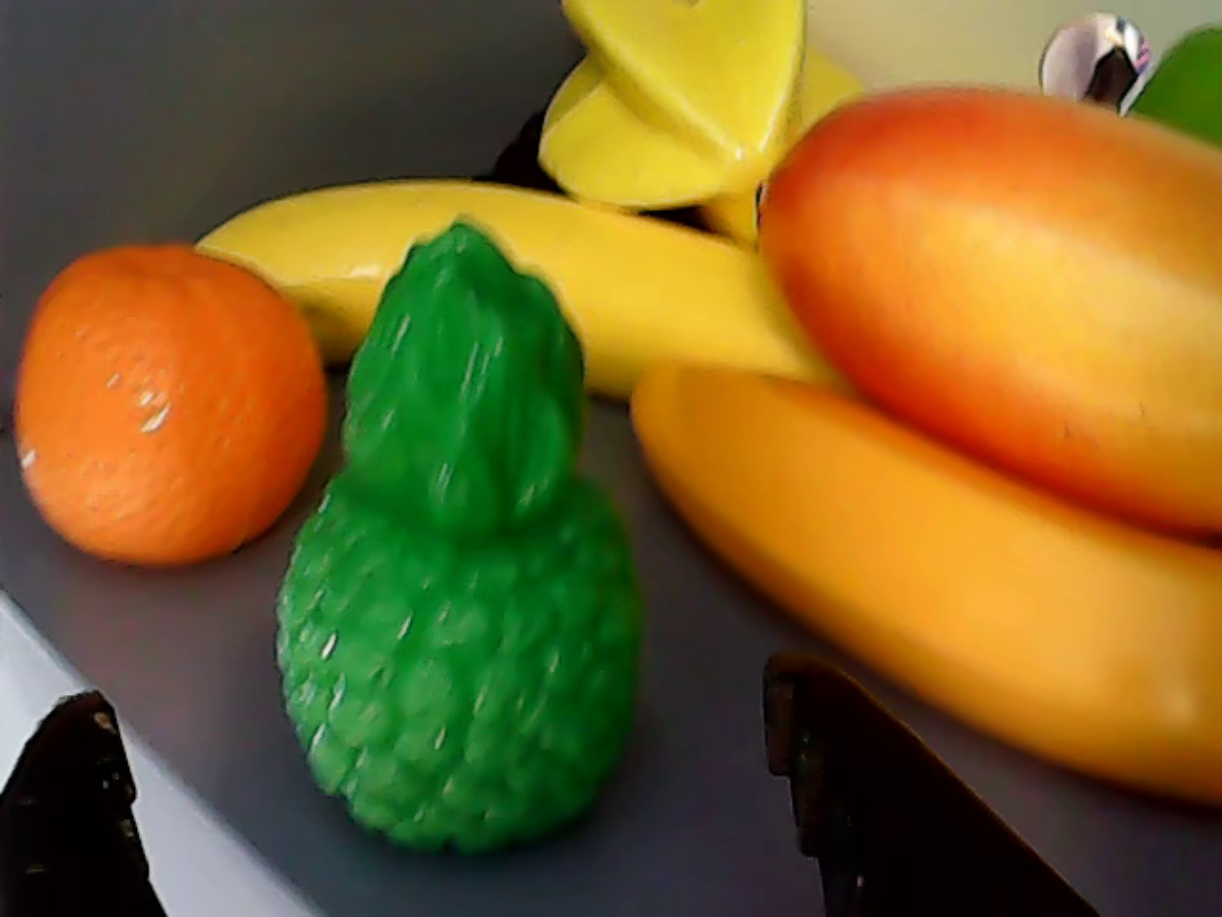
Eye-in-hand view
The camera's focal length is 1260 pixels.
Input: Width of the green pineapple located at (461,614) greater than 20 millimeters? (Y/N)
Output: Y
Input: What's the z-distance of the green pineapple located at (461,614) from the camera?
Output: It's roughly 0.120 meters from the lens.
